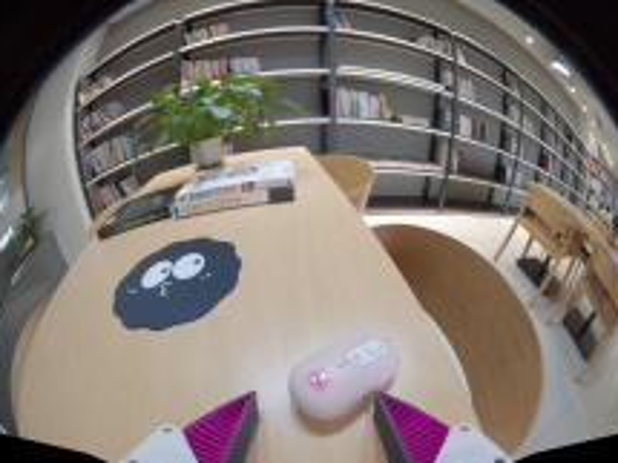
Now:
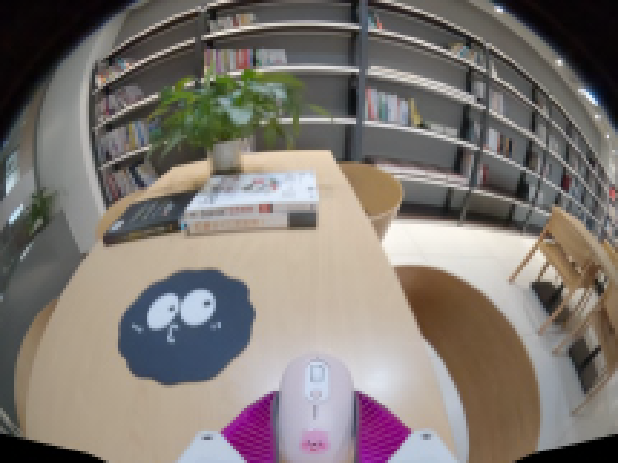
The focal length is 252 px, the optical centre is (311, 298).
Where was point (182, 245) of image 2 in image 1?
[172, 227]
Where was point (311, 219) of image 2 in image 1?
[289, 194]
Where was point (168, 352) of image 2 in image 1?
[160, 303]
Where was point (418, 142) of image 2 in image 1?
[391, 135]
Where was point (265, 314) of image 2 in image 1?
[250, 264]
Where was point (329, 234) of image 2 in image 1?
[306, 204]
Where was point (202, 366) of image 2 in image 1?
[193, 309]
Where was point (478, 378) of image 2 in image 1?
[466, 321]
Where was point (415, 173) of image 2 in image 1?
[390, 166]
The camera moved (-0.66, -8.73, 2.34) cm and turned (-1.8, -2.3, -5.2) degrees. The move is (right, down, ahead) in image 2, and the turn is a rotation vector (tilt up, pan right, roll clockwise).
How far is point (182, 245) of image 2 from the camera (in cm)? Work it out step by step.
Same point in image 1: (172, 227)
Lens distortion: too large to triangulate
Estimated depth ~ 43.6 cm
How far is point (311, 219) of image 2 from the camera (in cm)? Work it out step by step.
Same point in image 1: (289, 194)
Lens distortion: too large to triangulate
Estimated depth ~ 45.6 cm
